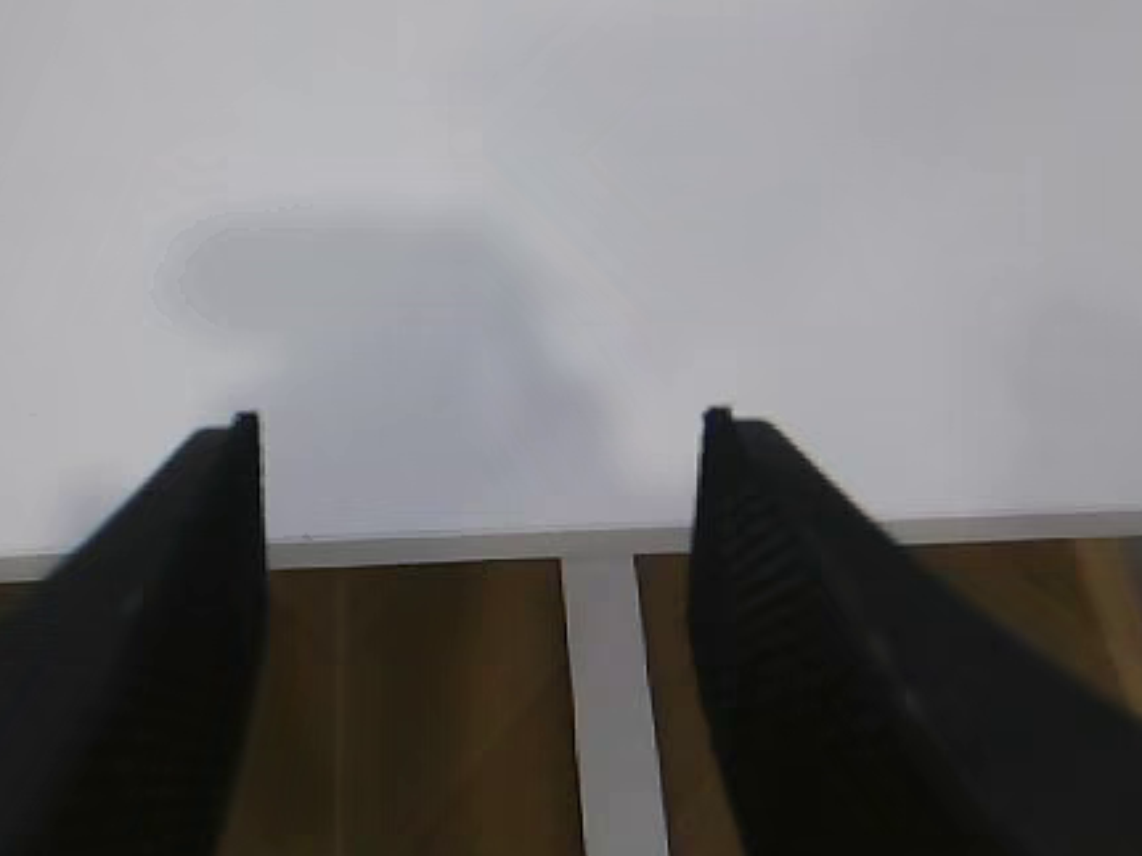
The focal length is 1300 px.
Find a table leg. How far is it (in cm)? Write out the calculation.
Position in the image: (626, 841)
Opposite edges: (575, 743), (652, 736)
Size in pixels = sqrt((652 - 575)^2 + (743 - 736)^2) = 77 px
Real size ≈ 6.4 cm
Distance = focal length * real size / size in pixels = 1300 * 6.4 / 77 = 108.1 cm
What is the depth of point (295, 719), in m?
1.076
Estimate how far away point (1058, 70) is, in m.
0.426
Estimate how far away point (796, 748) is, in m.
0.093
